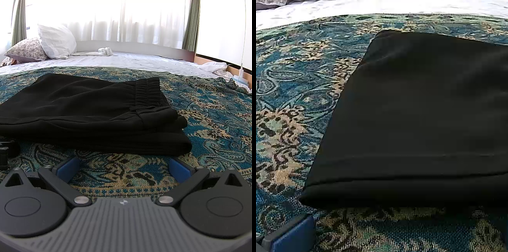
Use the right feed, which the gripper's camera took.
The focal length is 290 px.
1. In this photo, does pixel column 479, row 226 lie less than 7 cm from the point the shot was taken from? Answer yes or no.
no
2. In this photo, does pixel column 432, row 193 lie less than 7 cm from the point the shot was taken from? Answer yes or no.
no
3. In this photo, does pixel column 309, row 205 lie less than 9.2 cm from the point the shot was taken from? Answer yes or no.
no
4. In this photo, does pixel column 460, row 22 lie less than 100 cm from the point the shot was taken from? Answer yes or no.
yes
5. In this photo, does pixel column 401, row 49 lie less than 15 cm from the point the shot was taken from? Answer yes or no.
no
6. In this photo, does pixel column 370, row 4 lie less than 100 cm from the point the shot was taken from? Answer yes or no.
yes
